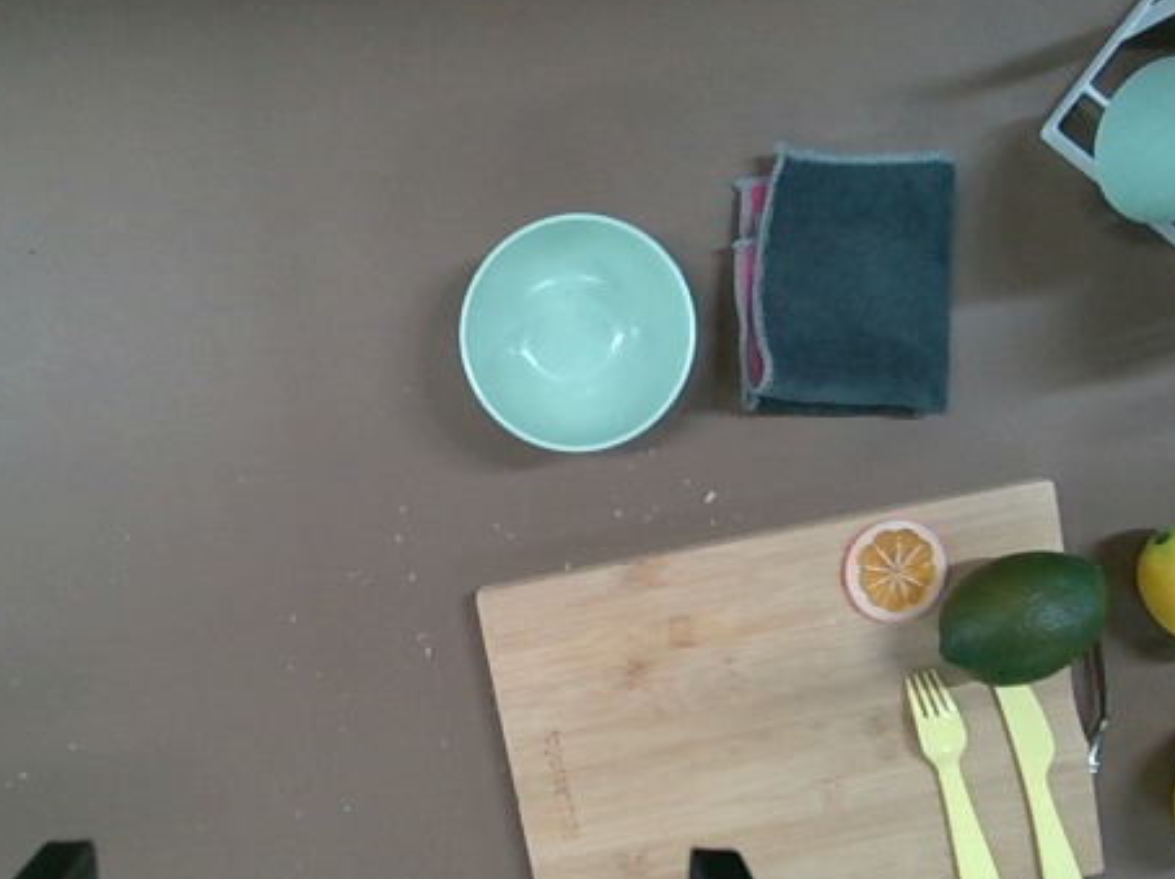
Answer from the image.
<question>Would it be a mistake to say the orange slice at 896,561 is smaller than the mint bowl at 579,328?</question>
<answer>no</answer>
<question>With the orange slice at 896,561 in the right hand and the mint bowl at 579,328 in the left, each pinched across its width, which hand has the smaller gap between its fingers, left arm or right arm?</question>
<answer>right arm</answer>
